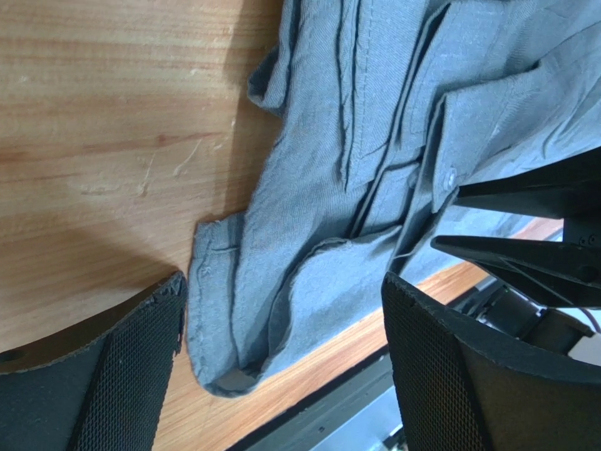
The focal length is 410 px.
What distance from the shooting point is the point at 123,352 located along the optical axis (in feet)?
0.299

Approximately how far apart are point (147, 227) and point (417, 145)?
118 mm

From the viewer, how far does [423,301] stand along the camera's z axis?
113 millimetres

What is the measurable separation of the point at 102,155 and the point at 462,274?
43.6 centimetres

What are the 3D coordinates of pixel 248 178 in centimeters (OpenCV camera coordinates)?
(-1.8, -1.6, 14.0)

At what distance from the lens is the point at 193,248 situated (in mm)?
143

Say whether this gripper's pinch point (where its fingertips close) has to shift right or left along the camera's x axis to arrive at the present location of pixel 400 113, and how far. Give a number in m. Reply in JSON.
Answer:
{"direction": "right", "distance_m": 0.045}

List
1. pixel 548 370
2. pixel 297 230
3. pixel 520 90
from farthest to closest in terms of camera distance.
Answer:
pixel 520 90 > pixel 297 230 > pixel 548 370

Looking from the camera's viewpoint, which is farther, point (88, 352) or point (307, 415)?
point (307, 415)

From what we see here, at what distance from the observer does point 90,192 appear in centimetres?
10.3

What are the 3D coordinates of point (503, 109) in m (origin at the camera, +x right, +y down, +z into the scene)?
(0.100, -0.058, 0.205)

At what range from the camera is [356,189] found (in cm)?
17.2

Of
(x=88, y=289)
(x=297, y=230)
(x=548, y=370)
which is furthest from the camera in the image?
(x=297, y=230)

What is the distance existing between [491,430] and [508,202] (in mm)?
192

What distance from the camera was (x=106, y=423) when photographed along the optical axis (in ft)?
0.272

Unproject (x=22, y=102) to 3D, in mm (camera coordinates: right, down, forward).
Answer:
(-58, -26, 81)

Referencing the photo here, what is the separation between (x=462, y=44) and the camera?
0.159m

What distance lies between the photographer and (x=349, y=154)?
152 mm

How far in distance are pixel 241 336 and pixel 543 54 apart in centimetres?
21.1

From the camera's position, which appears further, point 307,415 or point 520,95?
point 307,415

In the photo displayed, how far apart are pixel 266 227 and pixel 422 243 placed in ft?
0.435

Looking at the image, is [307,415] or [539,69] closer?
[539,69]

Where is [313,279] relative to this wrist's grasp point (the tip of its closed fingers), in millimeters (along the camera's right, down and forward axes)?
(13, 5, 42)

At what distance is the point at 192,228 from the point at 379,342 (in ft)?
1.015

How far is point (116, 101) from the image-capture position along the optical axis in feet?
0.309

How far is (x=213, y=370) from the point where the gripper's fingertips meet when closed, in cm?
7.7

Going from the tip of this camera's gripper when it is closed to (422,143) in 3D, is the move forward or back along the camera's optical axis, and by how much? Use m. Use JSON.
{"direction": "forward", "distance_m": 0.033}
